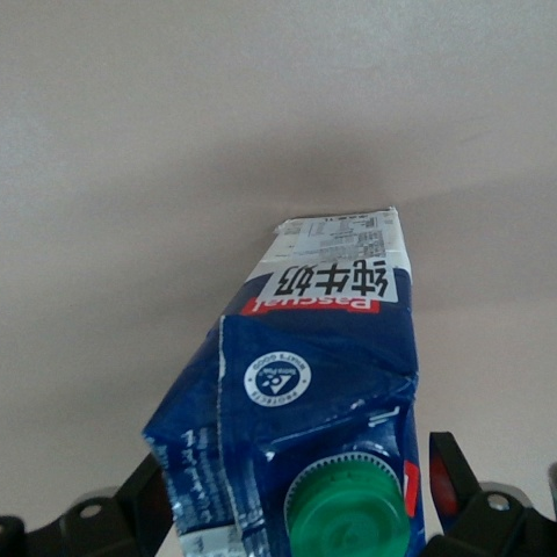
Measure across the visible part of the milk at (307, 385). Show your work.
Actual size ≈ 6.7 cm
Endpoints: (169, 391), (417, 381)
Apparent size = √((417 − 169)² + (391 − 381)²) = 248 px
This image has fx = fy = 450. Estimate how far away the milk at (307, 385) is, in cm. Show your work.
Distance from the camera = focal length × actual size ÷ apparent size = 450 × 6.7 ÷ 248 = 12.2 cm
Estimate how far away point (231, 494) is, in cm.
11.1
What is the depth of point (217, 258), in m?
0.302
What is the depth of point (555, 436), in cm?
35.5
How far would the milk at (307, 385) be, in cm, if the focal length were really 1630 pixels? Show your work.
Distance from the camera = focal length × actual size ÷ apparent size = 1630 × 6.7 ÷ 248 = 44.0 cm
